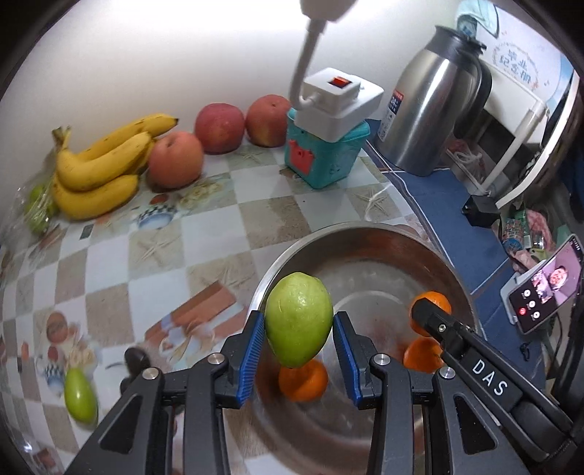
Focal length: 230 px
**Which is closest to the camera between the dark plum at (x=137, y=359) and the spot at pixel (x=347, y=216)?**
dark plum at (x=137, y=359)

